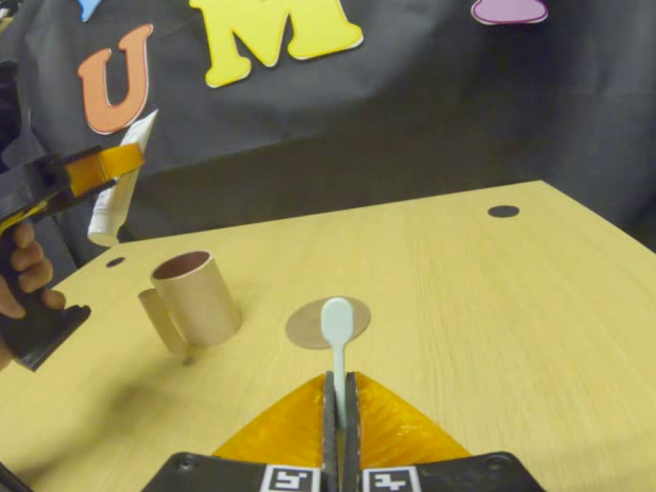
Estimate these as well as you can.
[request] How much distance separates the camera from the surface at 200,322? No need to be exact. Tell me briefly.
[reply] Estimated at 30 cm.
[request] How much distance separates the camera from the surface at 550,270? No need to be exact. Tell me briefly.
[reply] Estimated at 30 cm.
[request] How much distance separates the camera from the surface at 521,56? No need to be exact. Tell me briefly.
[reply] Estimated at 46 cm.
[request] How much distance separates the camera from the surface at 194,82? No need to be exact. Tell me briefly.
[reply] Estimated at 64 cm.
